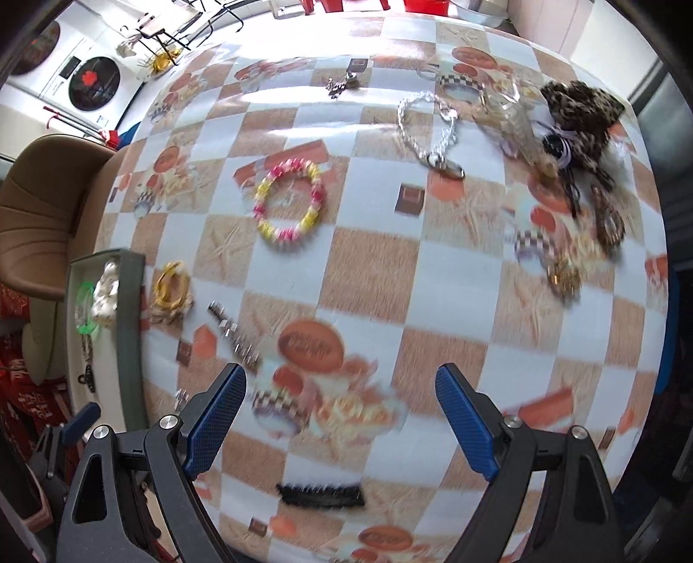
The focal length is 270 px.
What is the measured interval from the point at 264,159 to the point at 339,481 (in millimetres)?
296

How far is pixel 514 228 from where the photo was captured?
0.171 metres

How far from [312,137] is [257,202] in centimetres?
7.9

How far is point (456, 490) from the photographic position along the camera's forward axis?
164 millimetres

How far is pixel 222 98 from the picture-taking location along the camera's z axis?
0.801 ft

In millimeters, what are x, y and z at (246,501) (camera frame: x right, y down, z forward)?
(-96, 211, 202)

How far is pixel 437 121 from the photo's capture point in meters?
0.188

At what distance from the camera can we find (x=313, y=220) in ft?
0.665

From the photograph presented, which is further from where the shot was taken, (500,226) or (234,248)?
(234,248)

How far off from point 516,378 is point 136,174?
50.2cm

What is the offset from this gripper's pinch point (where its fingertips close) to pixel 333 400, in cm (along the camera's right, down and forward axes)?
(-0.6, 4.3, 6.3)

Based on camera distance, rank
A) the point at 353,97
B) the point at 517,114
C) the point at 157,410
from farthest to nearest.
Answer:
the point at 157,410
the point at 353,97
the point at 517,114

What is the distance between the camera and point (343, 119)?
0.679ft

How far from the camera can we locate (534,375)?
0.527ft

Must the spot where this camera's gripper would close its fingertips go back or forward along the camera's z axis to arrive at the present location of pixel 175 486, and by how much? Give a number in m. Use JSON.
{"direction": "back", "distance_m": 0.086}

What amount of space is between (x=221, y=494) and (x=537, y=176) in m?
0.439

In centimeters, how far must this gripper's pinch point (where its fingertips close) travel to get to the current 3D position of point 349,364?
6.5

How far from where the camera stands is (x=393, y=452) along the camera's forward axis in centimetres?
17.9

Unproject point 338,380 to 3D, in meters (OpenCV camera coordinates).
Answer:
(-0.001, 0.063, 0.193)

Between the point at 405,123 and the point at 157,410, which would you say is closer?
the point at 405,123

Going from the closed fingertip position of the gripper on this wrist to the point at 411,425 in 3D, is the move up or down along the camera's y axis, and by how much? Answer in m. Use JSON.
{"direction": "down", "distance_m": 0.060}

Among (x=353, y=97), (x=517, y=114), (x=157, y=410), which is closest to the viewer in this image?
(x=517, y=114)

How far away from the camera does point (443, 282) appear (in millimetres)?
182

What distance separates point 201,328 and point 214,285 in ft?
0.140

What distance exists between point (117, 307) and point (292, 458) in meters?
0.234

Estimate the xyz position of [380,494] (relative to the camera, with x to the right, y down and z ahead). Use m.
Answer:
(0.034, 0.167, 0.178)

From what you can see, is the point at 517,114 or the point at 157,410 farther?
the point at 157,410
